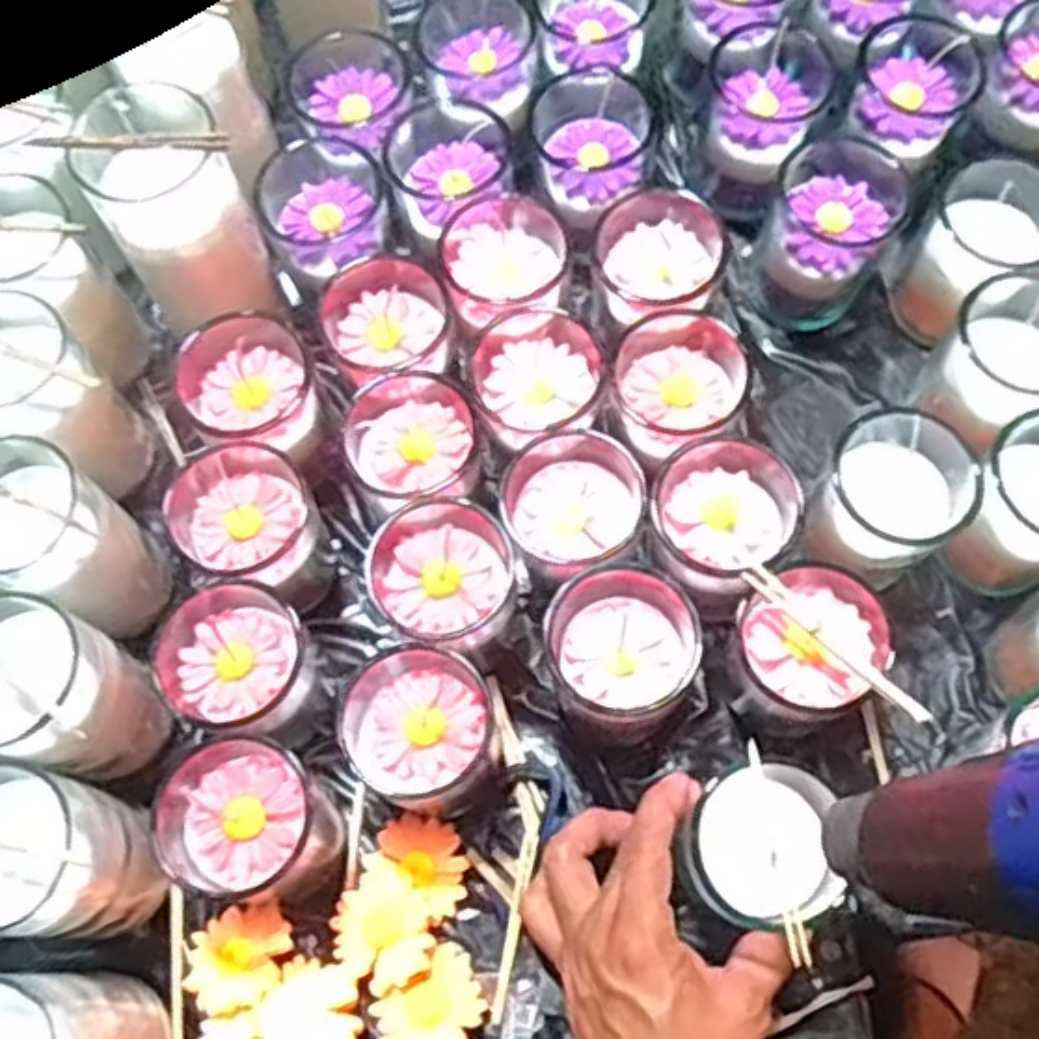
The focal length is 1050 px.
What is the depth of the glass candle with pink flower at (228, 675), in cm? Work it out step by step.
Edge pixels: (152, 671), (320, 671)
Real size ≈ 8.4 cm
Apparent size = 320 - 152 = 168 px
Depth = focal length · real size / apparent size = 1050 · 8.4 / 168 = 52.5 cm
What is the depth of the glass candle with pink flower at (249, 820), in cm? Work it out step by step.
Edge pixels: (153, 820), (344, 820)
Real size ≈ 9.3 cm
Apparent size = 344 - 153 = 191 px
Depth = focal length · real size / apparent size = 1050 · 9.3 / 191 = 51.1 cm
